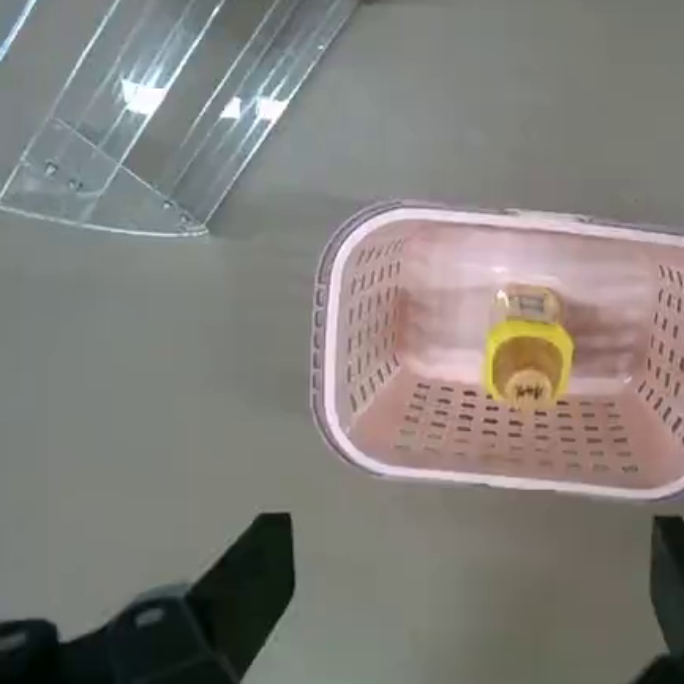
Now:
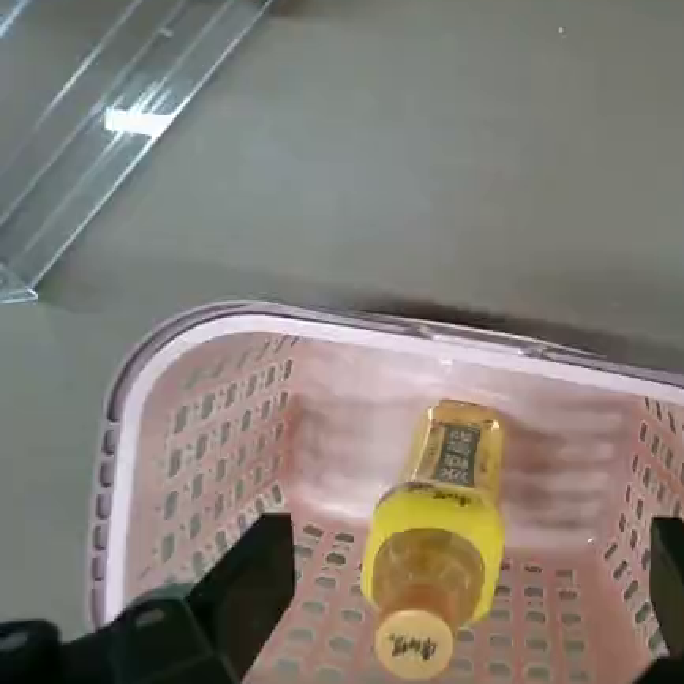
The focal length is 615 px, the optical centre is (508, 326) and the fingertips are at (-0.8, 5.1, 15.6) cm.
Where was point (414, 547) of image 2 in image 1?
[519, 345]
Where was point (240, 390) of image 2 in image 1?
[376, 277]
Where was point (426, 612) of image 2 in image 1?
[534, 371]
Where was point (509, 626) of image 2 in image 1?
[574, 432]
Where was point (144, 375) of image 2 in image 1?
[342, 250]
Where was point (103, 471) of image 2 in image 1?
[317, 317]
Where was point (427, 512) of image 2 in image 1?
[523, 328]
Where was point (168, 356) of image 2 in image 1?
[356, 238]
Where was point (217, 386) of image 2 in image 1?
[367, 269]
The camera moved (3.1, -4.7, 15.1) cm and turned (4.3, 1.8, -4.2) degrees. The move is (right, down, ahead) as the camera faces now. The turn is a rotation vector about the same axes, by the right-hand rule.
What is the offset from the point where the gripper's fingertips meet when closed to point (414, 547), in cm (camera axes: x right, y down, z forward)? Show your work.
Match in image 1: (519, 345)
Lens distortion: small
With the camera's turn undone = (519, 345) rotated by (-4.3, -1.8, 4.2) degrees = (497, 391)
Parallax in y = 391 - 547 = -156 px
Pixels from centre = 391 - 326 = 65 px
Depth = (focal length · move down - pixels from centre · move ahead) / parallax = (615 · (-4.7) - 65 · 15.1) / (-156) = (-2890.5 - 981.5) / (-156) = -3872 / (-156) = 24.8 cm
Right of the camera = (x - centre x) · depth / focal length = (414 - 508) · 24.8 / 615 = -3.8 cm
Down from the camera = (y - centre y) · depth / focal length = (547 - 326) · 24.8 / 615 = 8.9 cm
Offset = (right, down, depth) - fingertips = (-3.8, 8.9, 24.8) - (-0.8, 5.1, 15.6) = (-3.0, 3.8, 9.2) cm
Between the fingers? no
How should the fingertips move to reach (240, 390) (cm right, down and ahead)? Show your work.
Match in image 1: (376, 277)
Lens distortion: small
With the camera's turn undone = (376, 277) rotated by (-4.3, -1.8, 4.2) degrees = (358, 313)
Parallax in x = 358 - 240 = 118 px
Pixels from centre = 358 - 508 = -150 px
Depth = (focal length · move right - pixels from centre · move ahead) / parallax = (615 · 3.1 - (-150) · 15.1) / 118 = (1906.5 - (-2265)) / 118 = 4171.5 / 118 = 35.4 cm
Right of the camera = (x - centre x) · depth / focal length = (240 - 508) · 35.4 / 615 = -15.4 cm
Down from the camera = (y - centre y) · depth / focal length = (390 - 326) · 35.4 / 615 = 3.7 cm
Offset = (right, down, depth) - fingertips = (-15.4, 3.7, 35.4) - (-0.8, 5.1, 15.6) = (-14.6, -1.4, 19.8) cm
Between the fingers? no
